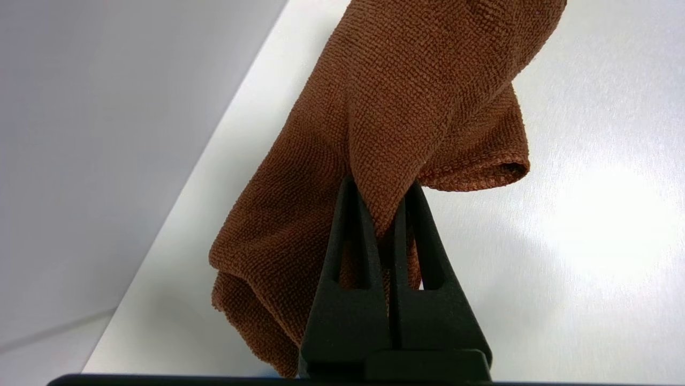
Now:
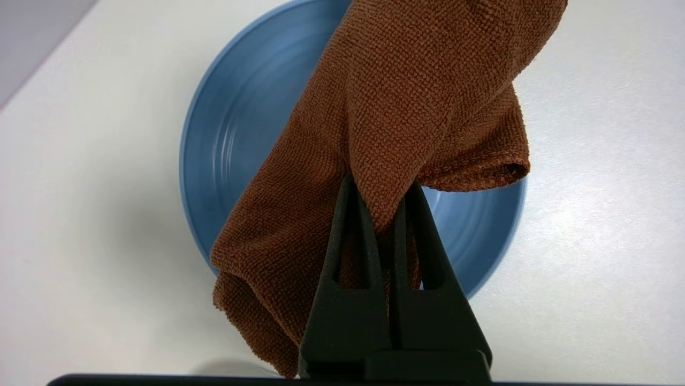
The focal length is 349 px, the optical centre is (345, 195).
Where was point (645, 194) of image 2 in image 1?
out of view
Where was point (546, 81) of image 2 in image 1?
[508, 365]
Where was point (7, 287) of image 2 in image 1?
out of view
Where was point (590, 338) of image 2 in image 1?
out of view
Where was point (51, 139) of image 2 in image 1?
out of view
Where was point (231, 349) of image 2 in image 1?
out of view
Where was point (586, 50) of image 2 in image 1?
[535, 328]
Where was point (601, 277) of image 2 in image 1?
out of view
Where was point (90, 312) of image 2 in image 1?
out of view
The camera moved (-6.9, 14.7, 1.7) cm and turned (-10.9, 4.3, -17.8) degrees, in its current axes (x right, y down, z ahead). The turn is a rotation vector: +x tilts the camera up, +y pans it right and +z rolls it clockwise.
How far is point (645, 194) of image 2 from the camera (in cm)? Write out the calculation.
Same point in image 1: out of view, so can't triangulate
Depth by eye ≈ 19.7 cm
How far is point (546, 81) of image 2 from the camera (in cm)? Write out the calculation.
Same point in image 1: (508, 365)
Lens distortion: small
Corrected for the turn = (508, 365) rotated by (10.9, -4.3, 17.8) degrees = (423, 319)
Disparity in y = 319 - 81 = 238 px
Pixels from centre = 319 - 195 = 124 px
Depth = (focal length · move down - pixels from centre · move ahead) / disparity = (349 · 14.7 - 124 · 1.7) / 238 = (5130.3 - 210.8) / 238 = 4919.5 / 238 = 20.7 cm
